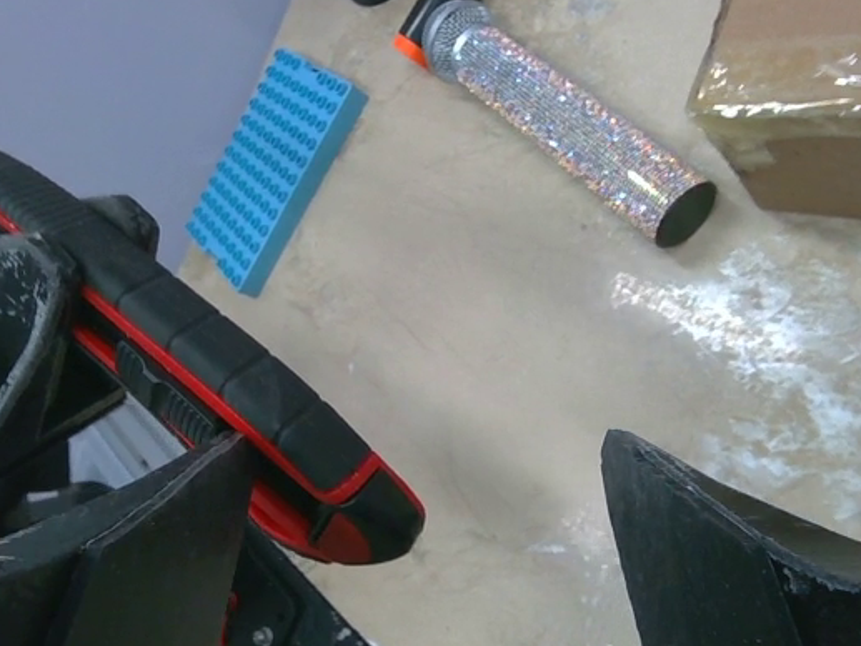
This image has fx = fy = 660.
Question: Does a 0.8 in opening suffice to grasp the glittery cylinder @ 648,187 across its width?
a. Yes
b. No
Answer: b

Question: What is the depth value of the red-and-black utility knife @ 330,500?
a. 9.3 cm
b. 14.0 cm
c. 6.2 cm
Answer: b

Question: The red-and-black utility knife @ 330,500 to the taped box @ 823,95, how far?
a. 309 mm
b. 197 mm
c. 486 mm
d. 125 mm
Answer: b

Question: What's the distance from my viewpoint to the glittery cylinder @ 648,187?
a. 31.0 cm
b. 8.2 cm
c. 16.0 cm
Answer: a

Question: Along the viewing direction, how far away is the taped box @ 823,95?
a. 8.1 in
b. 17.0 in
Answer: a

